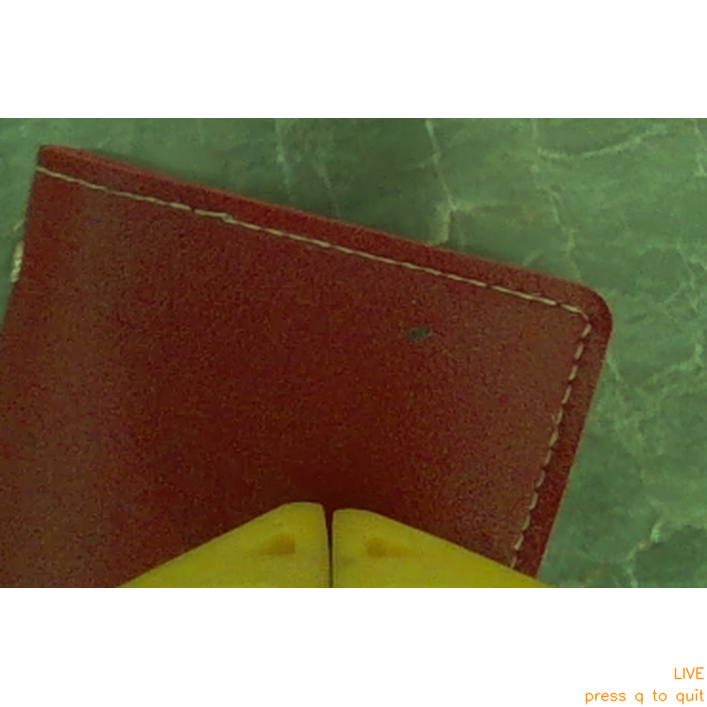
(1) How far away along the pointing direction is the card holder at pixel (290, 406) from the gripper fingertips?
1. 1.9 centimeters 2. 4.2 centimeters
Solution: 1.
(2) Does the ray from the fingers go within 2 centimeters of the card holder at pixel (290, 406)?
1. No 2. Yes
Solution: 2.
